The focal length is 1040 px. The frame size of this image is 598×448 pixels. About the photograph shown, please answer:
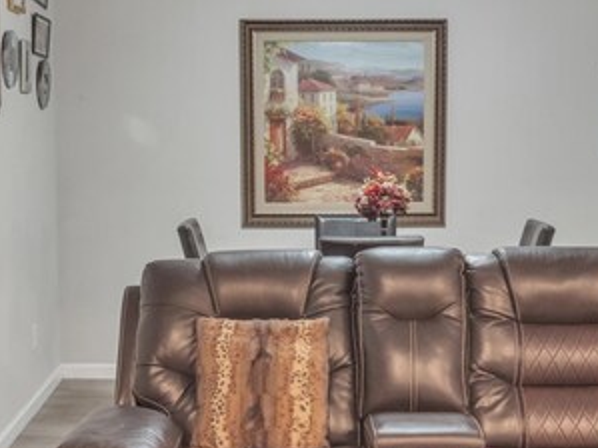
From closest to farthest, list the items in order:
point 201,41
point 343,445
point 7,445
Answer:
point 343,445 < point 7,445 < point 201,41

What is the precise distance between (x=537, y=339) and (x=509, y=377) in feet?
0.49

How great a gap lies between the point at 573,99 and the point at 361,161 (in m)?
1.32

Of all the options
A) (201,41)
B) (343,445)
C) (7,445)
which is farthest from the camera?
(201,41)

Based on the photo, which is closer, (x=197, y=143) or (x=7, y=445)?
(x=7, y=445)

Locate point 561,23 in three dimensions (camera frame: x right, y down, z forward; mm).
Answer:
(1547, -1185, 6203)

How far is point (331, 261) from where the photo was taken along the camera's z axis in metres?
3.49

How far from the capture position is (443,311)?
3337 millimetres

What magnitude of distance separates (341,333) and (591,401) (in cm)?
81

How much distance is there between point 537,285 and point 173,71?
3.37m

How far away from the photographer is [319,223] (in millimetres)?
5323

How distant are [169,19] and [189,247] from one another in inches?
70.4

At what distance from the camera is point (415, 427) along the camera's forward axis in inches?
118

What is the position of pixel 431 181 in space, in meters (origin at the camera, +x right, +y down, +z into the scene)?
(0.79, -0.26, 6.24)

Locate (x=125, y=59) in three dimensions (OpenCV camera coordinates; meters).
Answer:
(-1.02, -0.96, 6.13)

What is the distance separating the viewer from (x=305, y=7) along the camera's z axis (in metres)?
6.14

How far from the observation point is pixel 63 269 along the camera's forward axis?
6.18 meters

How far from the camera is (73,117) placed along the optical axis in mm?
6139

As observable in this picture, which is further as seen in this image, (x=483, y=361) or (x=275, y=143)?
(x=275, y=143)

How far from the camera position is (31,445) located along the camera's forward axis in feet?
15.9

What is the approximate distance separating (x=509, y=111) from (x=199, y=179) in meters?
1.89

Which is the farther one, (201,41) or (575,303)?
(201,41)

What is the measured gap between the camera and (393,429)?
2.99 meters
